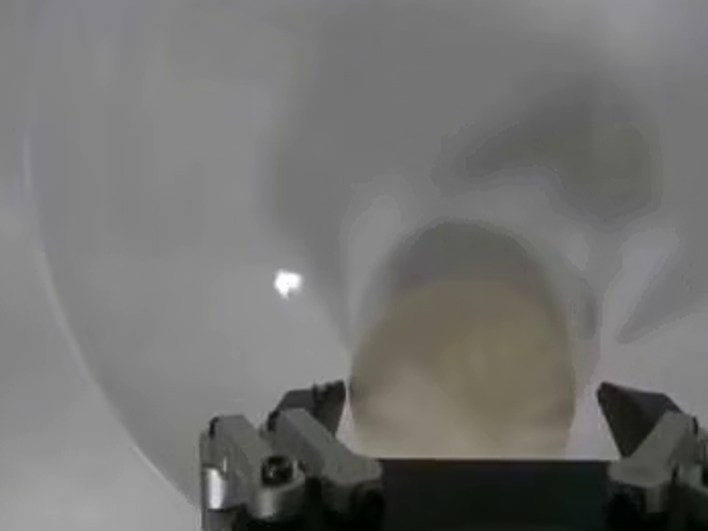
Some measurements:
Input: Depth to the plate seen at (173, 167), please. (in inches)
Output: 9.7
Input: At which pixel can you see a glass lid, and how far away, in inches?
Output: No glass lid visible.
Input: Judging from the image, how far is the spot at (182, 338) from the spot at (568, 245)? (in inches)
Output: 5.8
